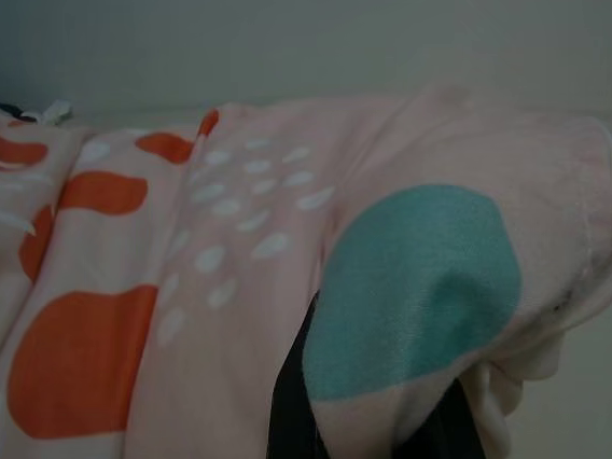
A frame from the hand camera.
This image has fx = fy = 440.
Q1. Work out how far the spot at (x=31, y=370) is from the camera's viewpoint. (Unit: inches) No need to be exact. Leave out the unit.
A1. 5

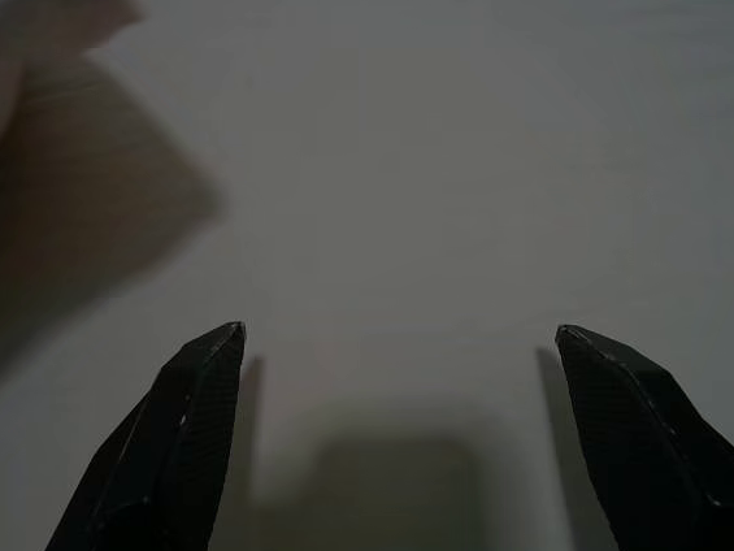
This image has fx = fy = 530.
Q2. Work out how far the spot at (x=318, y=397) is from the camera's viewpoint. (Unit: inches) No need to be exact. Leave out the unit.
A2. 5

